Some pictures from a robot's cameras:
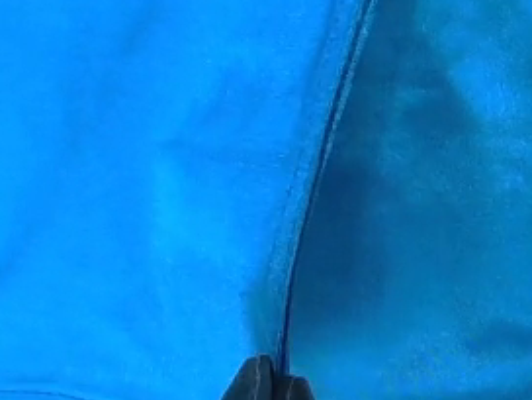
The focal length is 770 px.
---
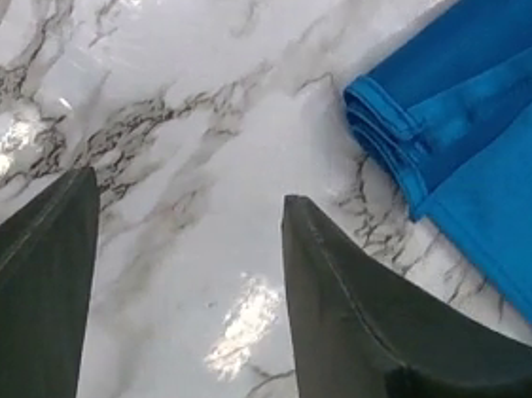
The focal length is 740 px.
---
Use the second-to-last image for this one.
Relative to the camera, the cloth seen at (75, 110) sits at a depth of 0.194 m.
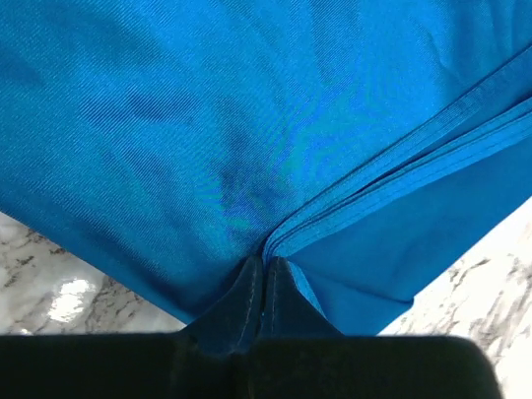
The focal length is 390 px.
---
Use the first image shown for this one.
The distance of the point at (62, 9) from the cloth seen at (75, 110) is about 0.023 m.
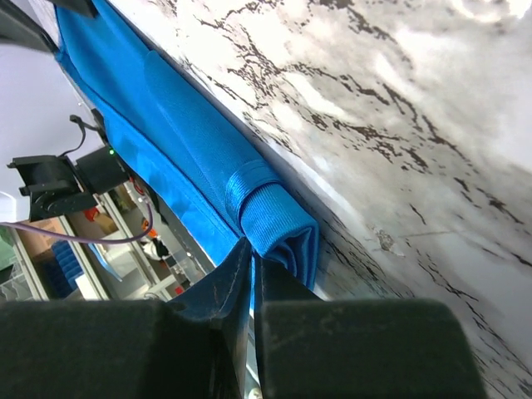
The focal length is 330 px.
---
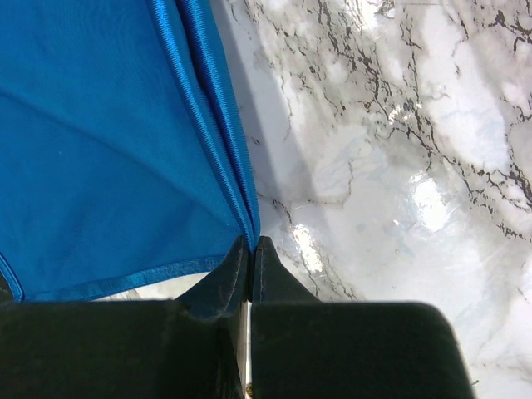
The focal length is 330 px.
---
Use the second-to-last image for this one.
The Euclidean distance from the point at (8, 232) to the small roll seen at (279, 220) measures 2.800 m.
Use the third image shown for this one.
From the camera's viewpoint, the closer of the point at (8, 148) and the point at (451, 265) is the point at (8, 148).
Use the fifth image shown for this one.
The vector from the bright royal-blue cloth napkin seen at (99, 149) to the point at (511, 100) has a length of 0.202 m.
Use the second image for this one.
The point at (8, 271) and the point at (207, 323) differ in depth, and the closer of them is the point at (8, 271).
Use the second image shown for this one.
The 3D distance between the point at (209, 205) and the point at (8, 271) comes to 0.166 m.
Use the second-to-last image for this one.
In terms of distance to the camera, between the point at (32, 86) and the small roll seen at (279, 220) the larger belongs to the point at (32, 86).
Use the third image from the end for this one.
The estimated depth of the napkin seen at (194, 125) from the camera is 0.126 m.
